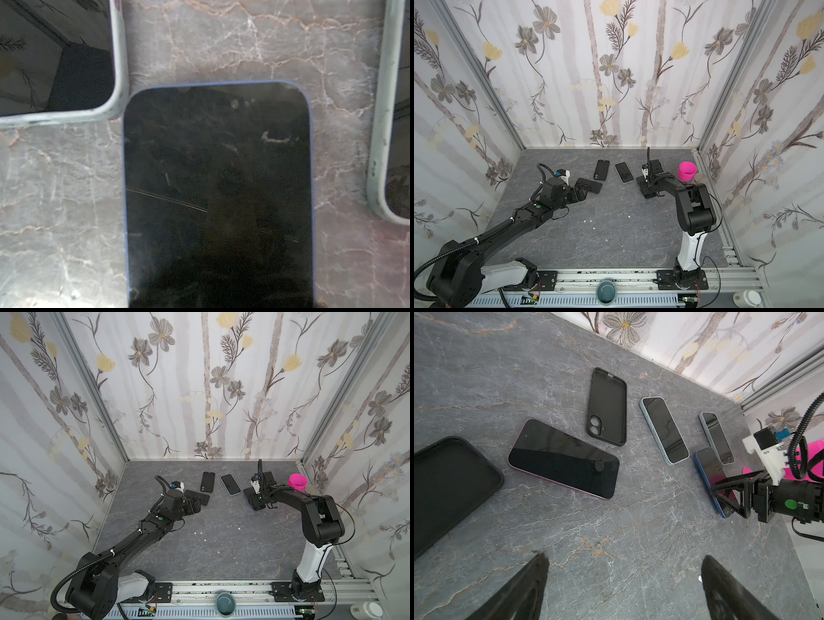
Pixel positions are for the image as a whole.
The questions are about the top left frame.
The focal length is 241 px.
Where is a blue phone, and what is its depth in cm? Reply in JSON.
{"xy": [217, 189], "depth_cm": 8.4}
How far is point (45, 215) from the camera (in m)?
0.112
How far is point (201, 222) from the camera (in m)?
0.084
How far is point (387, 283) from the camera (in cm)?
11.2
